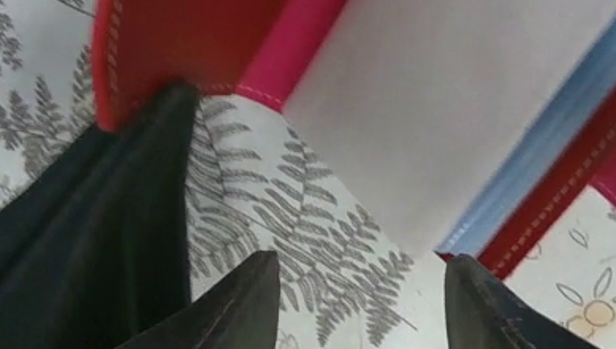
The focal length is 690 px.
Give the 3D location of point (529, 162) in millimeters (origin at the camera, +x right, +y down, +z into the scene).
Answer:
(53, -3, 161)

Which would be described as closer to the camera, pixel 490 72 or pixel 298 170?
pixel 490 72

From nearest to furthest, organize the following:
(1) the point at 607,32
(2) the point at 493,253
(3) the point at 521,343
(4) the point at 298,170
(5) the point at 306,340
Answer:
1. (3) the point at 521,343
2. (1) the point at 607,32
3. (2) the point at 493,253
4. (4) the point at 298,170
5. (5) the point at 306,340

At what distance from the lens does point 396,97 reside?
173 mm

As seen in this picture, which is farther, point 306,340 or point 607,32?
point 306,340

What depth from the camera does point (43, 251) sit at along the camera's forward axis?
150 millimetres

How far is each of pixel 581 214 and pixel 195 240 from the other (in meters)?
0.126

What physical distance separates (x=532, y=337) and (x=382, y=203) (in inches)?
3.53

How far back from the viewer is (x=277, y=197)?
22.3 centimetres

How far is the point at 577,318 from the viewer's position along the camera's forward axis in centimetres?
21.2

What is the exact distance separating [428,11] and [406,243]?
59mm

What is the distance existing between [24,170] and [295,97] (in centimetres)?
10.8

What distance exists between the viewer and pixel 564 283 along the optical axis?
0.687 ft

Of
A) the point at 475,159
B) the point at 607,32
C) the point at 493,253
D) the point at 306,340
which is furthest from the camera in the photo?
the point at 306,340

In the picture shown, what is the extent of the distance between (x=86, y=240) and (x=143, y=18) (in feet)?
0.164

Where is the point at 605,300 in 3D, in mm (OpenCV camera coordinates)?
(94, 40, 208)

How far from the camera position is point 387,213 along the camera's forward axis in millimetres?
179

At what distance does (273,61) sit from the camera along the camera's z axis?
193mm

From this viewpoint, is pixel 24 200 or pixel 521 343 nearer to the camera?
pixel 521 343

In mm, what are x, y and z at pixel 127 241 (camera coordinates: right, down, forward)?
(-43, 16, 167)

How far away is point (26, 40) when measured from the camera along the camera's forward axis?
0.739ft

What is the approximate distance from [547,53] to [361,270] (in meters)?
0.105

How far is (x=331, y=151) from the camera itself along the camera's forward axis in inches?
7.44
